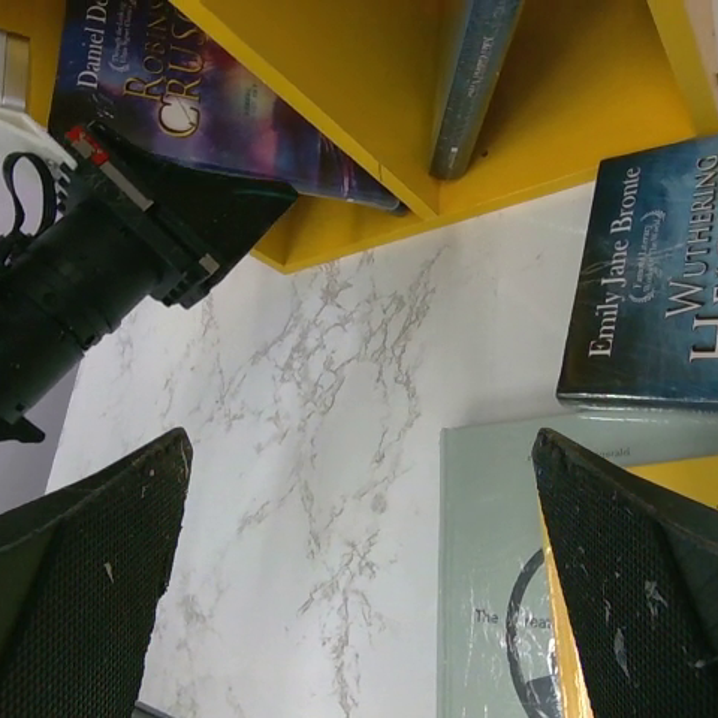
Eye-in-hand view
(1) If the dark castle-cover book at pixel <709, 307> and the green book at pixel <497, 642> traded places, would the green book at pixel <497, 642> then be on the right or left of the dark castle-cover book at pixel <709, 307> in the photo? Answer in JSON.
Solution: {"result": "right"}
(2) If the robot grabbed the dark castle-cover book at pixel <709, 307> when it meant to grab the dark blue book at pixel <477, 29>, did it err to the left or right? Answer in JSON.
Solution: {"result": "right"}
